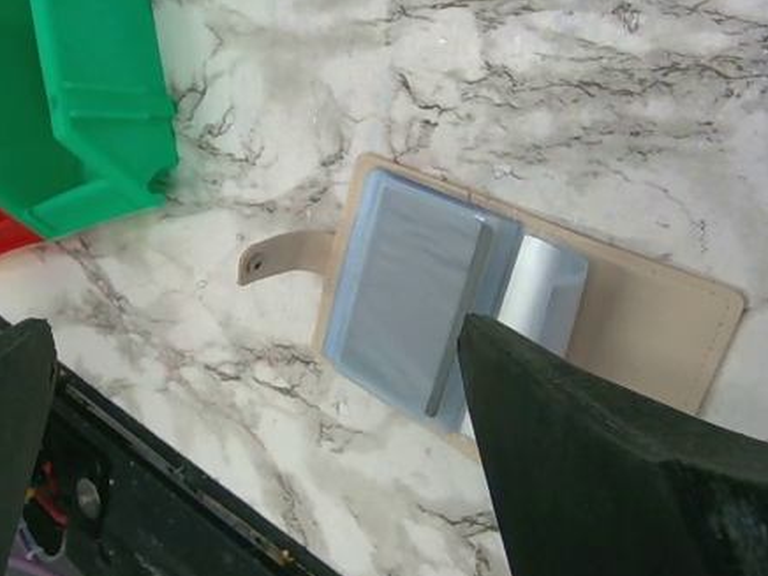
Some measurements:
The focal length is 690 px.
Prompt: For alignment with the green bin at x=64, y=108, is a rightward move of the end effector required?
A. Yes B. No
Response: B.

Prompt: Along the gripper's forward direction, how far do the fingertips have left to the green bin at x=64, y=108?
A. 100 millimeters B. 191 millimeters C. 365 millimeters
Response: B.

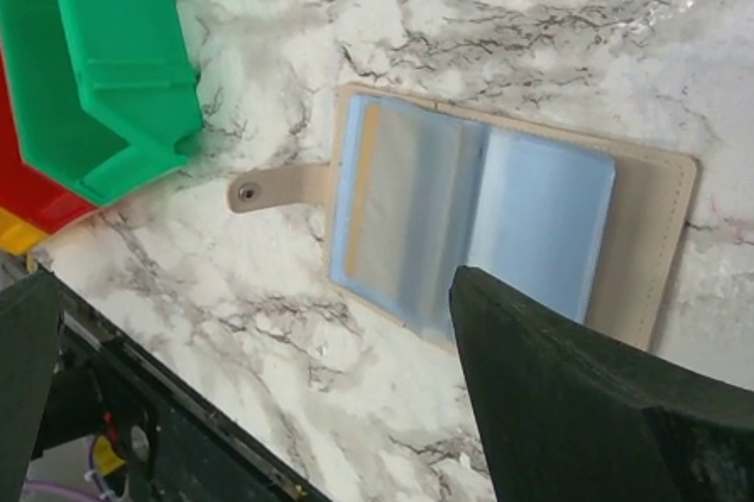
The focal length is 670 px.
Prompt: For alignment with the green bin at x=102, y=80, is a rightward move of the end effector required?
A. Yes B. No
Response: B.

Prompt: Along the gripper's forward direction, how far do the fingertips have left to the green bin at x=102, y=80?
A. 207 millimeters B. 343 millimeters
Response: A.

